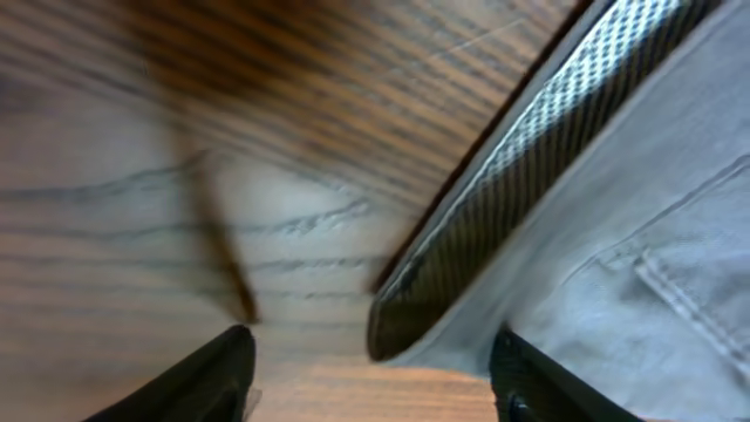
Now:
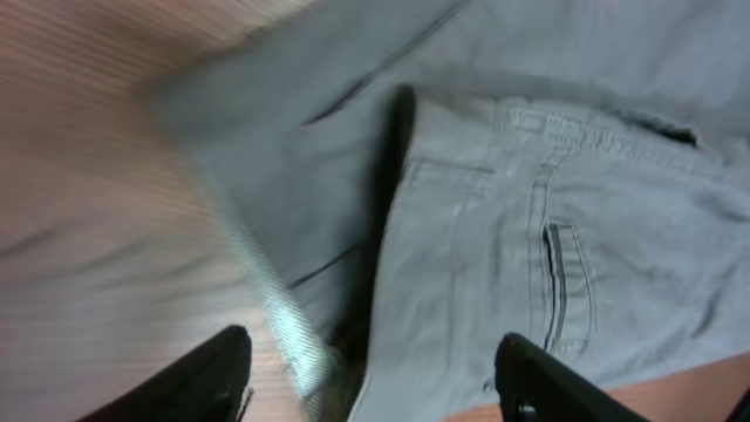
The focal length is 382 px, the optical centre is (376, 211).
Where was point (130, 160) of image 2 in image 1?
out of view
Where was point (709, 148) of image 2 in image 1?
out of view
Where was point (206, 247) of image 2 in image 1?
[367, 185]
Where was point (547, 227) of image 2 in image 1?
out of view
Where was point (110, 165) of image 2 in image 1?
out of view
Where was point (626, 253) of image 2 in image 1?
out of view
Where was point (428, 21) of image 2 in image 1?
out of view
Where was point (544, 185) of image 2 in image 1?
out of view
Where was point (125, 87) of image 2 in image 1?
out of view
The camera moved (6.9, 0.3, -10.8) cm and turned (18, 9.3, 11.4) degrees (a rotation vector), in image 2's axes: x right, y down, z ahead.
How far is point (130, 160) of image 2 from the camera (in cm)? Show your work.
Match in image 1: out of view, so can't triangulate
Estimated depth: about 16.2 cm
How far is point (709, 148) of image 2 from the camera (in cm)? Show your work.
Match in image 1: out of view, so can't triangulate
Estimated depth: about 28.2 cm
